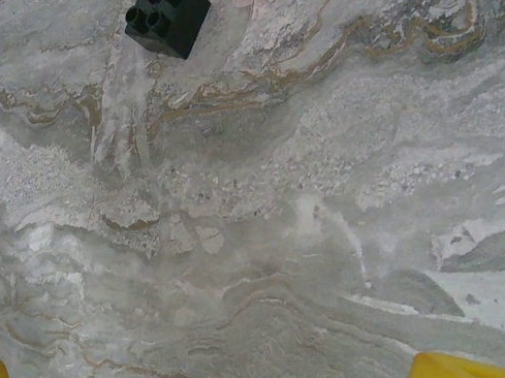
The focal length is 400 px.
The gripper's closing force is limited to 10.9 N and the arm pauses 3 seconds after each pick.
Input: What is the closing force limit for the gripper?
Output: The closing force is limited to 10.9 N.
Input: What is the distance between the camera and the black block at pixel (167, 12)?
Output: roughly 0.197 metres
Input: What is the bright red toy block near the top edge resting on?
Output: The block is dark, not red; it's on a stone-patterned surface.
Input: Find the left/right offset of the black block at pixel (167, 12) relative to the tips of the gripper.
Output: 0.019 metres left
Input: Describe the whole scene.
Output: The view looks down on a grey, stone-patterned surface with wavy brown and white veins. A dark studded toy block sits near the top left, partly cut off by the edge. Yellow tips, likely from the gripper, show at the bottom corners.
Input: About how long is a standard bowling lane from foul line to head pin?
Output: About 18 metres (60 feet).
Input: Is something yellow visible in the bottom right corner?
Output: Yes, there is.
